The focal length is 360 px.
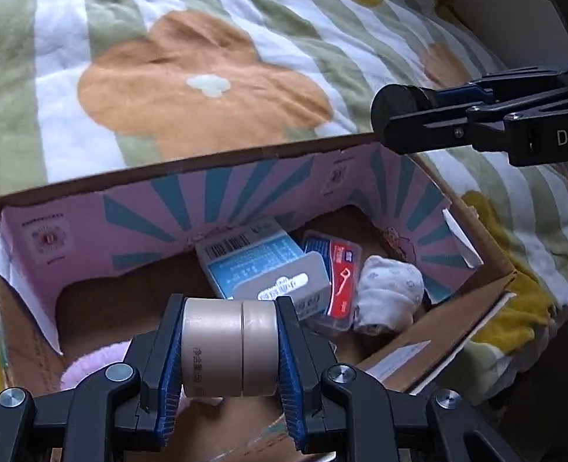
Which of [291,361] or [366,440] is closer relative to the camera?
[366,440]

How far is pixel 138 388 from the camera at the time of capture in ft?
0.242

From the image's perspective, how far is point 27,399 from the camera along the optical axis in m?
0.059

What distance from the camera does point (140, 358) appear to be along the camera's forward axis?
0.083 m

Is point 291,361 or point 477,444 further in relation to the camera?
point 291,361

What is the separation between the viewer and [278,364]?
105mm

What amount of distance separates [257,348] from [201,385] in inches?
0.83

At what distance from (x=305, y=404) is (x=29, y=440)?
0.209 ft

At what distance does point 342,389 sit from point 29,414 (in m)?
0.072

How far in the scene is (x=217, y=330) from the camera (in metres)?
0.103

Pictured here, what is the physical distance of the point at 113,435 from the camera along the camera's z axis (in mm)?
58

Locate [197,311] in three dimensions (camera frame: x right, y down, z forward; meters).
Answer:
(-0.026, 0.025, 0.107)

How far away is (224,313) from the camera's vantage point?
0.108 metres

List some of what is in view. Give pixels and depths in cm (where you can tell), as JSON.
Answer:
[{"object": "plush blanket", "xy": [8, 51]}, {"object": "brown cardboard box", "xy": [440, 342]}, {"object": "blue-and-white carton", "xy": [253, 260]}, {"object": "beige cylindrical jar", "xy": [228, 355], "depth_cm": 10.1}]

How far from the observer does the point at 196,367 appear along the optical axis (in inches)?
3.92

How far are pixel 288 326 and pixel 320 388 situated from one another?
0.027 meters

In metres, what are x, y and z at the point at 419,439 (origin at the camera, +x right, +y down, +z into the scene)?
(0.034, 0.049, 0.071)
